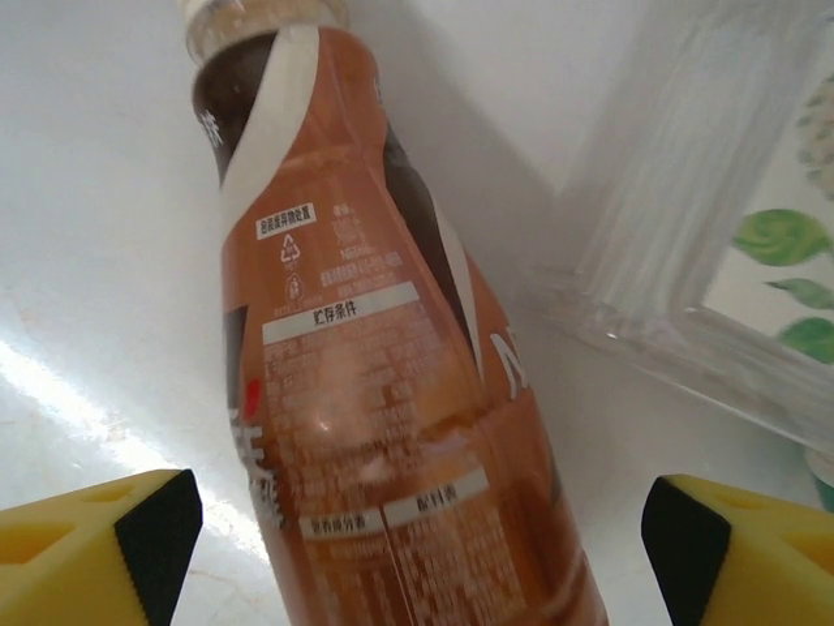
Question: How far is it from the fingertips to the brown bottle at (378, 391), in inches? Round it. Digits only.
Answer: 1

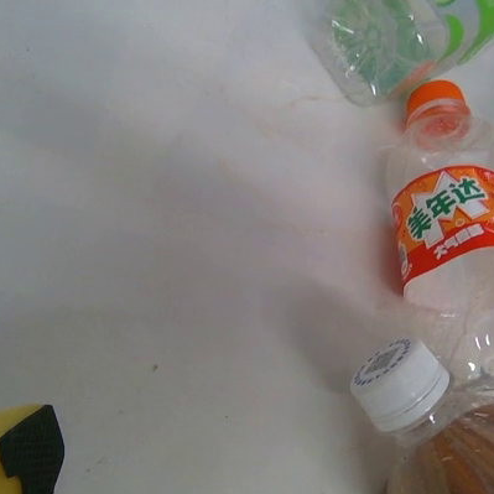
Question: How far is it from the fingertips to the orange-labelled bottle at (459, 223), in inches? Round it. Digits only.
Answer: 5

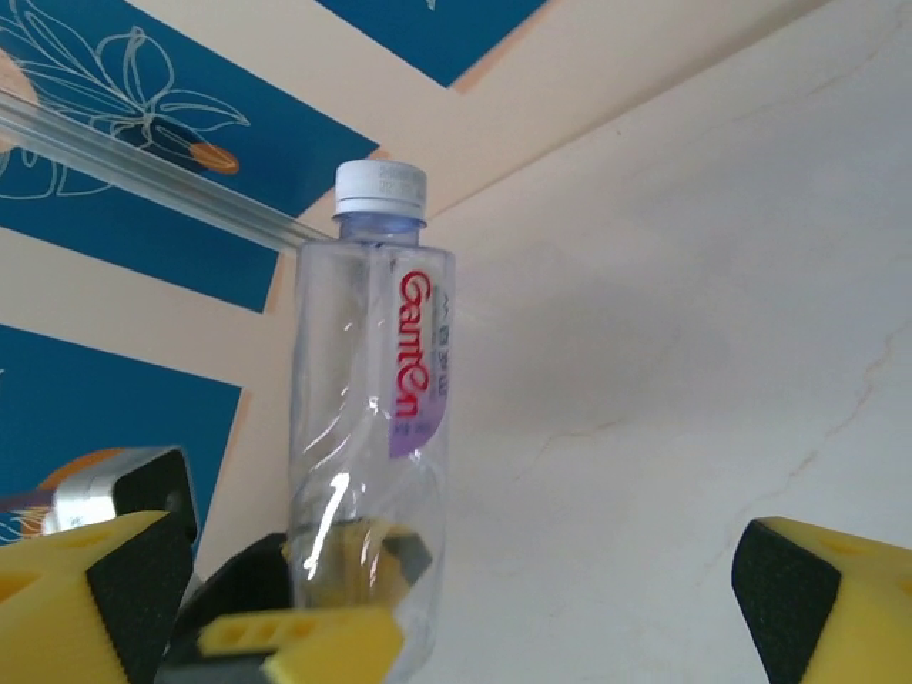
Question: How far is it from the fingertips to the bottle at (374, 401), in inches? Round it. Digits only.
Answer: 4

